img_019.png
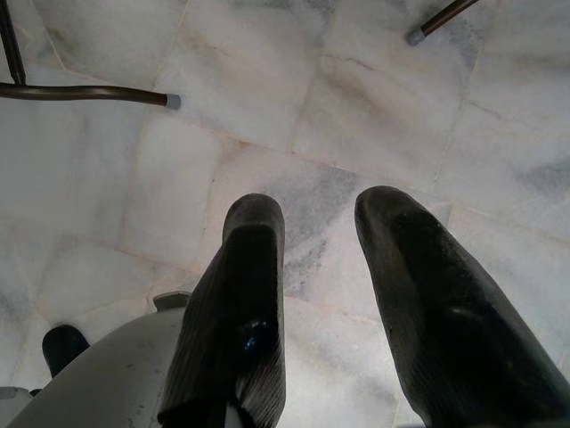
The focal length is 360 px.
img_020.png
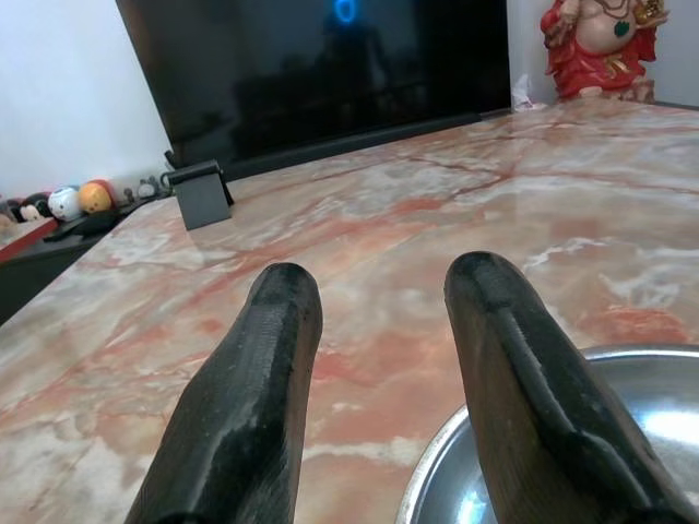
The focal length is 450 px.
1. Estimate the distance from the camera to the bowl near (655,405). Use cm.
18.4 centimeters
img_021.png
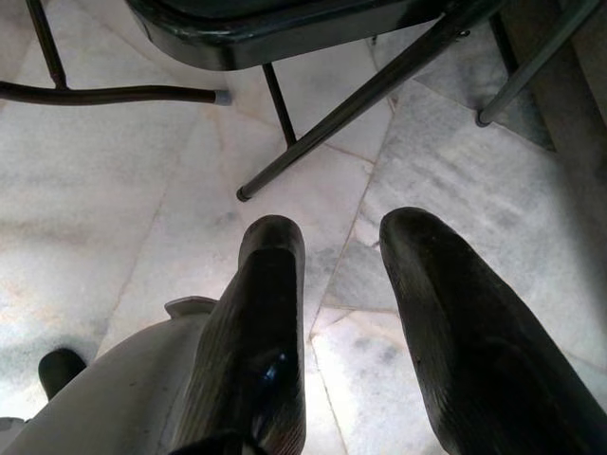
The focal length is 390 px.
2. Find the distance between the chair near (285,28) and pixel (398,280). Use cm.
20.1 centimeters
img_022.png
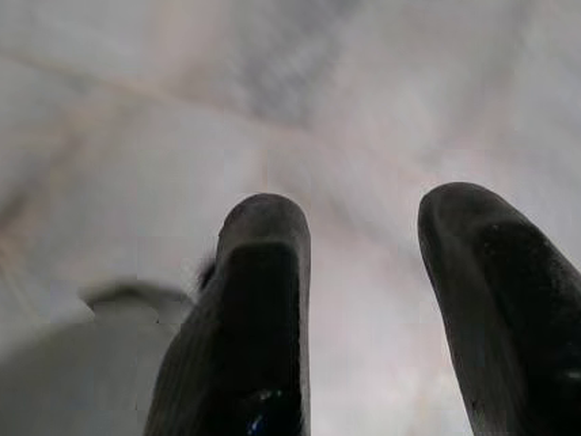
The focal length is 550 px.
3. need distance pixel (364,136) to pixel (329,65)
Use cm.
9.3 centimeters
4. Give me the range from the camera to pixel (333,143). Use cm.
63.3 centimeters
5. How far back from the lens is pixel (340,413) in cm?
62.8 centimeters
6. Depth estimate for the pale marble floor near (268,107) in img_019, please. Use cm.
66.6 centimeters
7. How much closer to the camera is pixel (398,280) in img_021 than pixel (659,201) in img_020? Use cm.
29.5 centimeters
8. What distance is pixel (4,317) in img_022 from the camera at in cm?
63.8 centimeters
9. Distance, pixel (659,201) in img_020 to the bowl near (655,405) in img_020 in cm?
27.1 centimeters
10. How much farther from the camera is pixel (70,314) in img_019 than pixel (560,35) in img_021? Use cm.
22.1 centimeters
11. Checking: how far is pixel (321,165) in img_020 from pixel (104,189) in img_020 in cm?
108.6 centimeters
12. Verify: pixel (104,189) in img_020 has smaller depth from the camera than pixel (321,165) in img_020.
nope
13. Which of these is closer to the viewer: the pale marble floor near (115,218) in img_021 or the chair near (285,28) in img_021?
the chair
